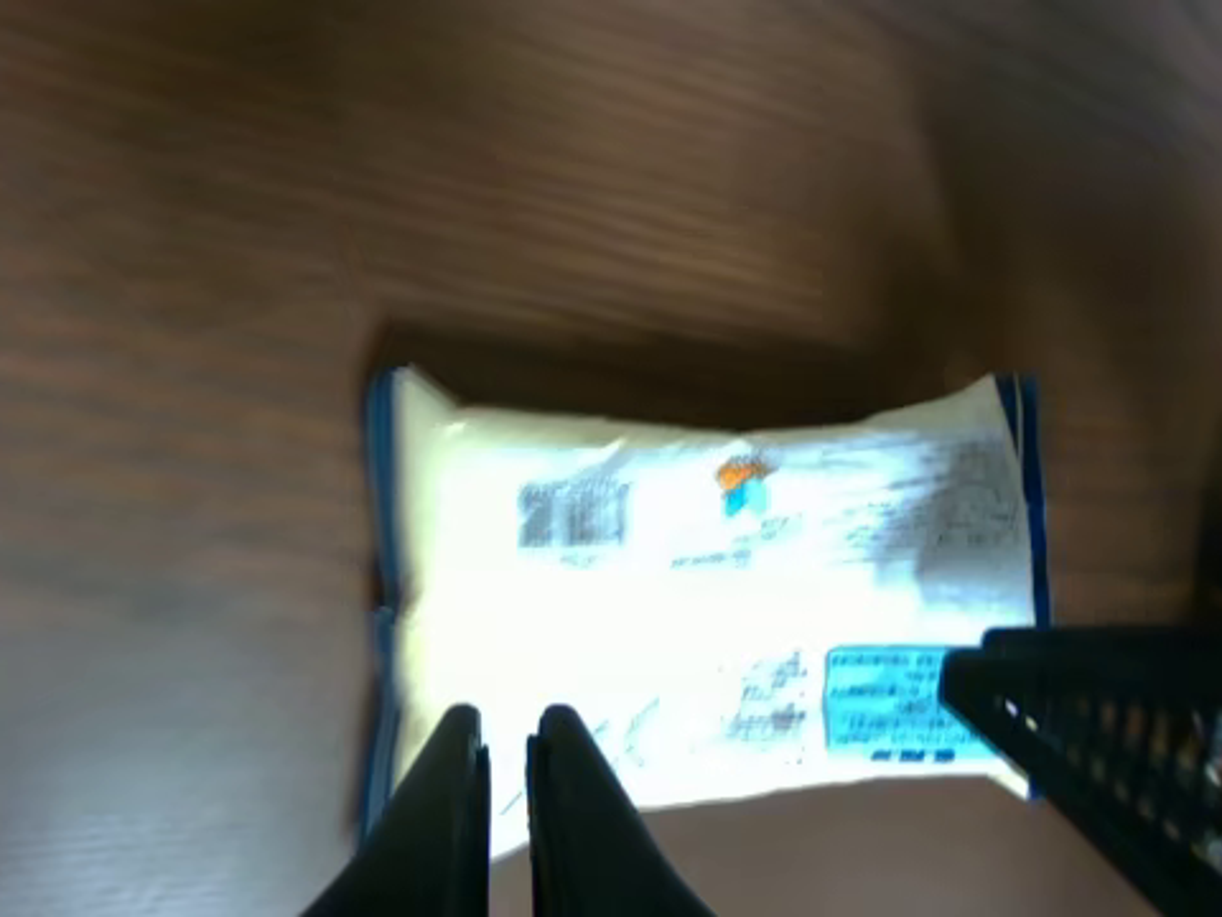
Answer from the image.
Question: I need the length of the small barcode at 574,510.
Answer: 1.0 inches

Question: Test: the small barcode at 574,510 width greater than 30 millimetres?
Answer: no

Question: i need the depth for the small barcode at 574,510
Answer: 7.9 inches

